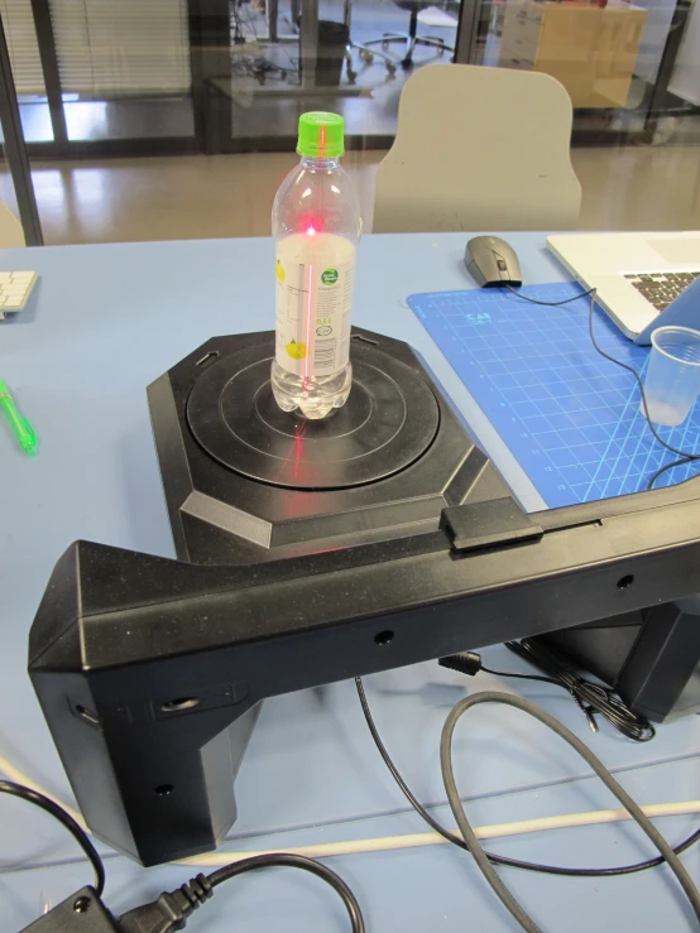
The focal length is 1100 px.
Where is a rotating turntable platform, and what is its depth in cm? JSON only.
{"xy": [300, 458], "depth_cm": 91.3}
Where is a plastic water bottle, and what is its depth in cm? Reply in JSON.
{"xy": [315, 272], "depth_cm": 87.4}
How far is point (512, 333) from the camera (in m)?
1.232
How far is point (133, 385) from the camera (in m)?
1.123
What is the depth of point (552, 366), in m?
1.179
